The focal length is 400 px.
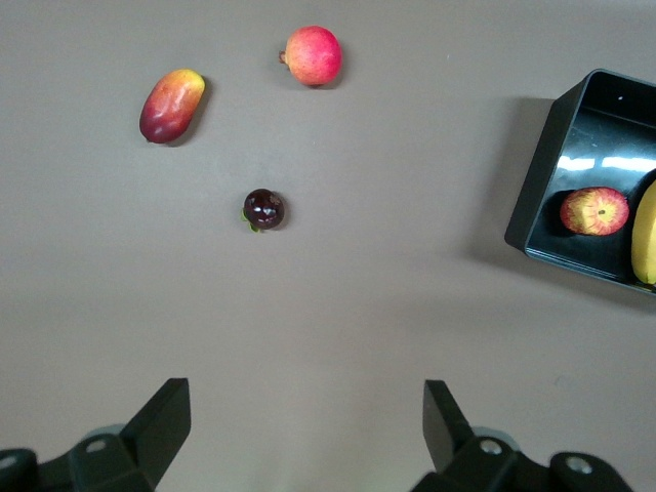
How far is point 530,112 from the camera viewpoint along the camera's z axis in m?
0.583

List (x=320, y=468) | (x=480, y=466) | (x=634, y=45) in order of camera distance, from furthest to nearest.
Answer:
(x=320, y=468) → (x=634, y=45) → (x=480, y=466)

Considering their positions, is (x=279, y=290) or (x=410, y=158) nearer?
(x=410, y=158)

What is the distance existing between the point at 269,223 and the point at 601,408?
0.600 m

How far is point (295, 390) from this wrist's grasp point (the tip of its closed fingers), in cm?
52.7

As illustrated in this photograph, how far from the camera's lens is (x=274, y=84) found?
0.603 m

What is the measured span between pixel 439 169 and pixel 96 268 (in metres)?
0.578

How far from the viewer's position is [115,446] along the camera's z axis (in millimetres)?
107

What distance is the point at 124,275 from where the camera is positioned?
2.155 feet

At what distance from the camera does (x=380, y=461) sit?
667 millimetres

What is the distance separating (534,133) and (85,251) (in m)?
0.736

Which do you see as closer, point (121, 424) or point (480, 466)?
point (480, 466)

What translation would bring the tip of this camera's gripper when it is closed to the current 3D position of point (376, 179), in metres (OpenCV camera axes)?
(0.080, -0.170, 0.445)

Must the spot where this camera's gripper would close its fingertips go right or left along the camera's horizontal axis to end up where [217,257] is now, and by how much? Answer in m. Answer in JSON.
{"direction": "left", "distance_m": 0.173}

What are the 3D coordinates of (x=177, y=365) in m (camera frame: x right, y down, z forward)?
(-0.260, 0.195, 0.670)

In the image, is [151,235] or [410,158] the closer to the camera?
[410,158]

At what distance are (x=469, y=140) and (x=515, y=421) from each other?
45.5cm

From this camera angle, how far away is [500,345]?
0.628m

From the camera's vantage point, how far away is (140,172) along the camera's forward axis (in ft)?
2.080

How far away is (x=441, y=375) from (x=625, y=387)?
0.288 meters

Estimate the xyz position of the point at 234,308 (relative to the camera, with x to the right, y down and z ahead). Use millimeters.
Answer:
(-159, 94, 651)

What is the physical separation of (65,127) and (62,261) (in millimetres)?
220

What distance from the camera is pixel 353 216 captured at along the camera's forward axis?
0.619m

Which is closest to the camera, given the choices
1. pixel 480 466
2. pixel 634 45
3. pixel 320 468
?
pixel 480 466

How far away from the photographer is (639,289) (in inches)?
20.71

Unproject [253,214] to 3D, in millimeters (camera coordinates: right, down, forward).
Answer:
(-113, -52, 579)

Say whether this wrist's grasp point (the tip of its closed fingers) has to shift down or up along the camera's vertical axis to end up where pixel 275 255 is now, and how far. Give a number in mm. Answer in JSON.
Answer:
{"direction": "up", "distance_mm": 54}
